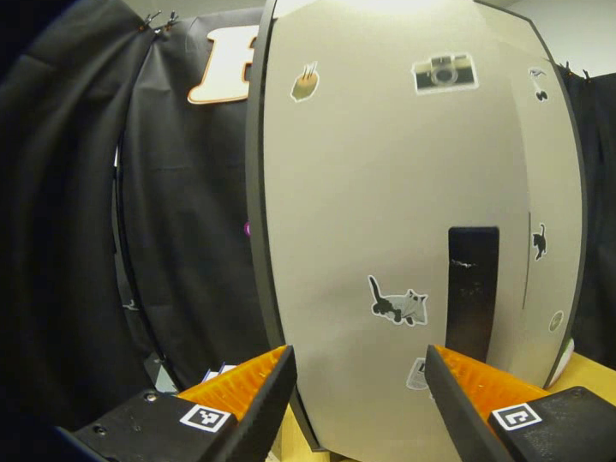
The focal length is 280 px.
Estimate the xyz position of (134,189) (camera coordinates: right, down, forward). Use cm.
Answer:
(-44.6, -11.4, 58.4)

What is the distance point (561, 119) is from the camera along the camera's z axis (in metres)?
0.248

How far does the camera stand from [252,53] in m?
0.578

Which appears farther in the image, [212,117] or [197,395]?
[212,117]

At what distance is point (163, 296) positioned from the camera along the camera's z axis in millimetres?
624

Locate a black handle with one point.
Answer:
[472,291]

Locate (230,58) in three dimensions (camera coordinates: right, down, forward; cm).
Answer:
(-23.3, -51.0, 57.4)

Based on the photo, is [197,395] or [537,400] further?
[197,395]

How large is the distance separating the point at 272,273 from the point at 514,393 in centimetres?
24.8

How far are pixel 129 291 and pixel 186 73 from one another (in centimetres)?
66.3

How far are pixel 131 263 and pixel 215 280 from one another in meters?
0.235

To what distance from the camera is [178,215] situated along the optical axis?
630 mm

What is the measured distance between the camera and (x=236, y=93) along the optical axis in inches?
23.04

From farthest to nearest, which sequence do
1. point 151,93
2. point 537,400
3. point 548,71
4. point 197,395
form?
1. point 151,93
2. point 548,71
3. point 197,395
4. point 537,400

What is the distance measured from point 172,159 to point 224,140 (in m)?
0.143

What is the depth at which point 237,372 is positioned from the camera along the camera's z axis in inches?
4.51

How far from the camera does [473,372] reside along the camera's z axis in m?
0.095

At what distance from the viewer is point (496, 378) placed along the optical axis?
8.3 centimetres
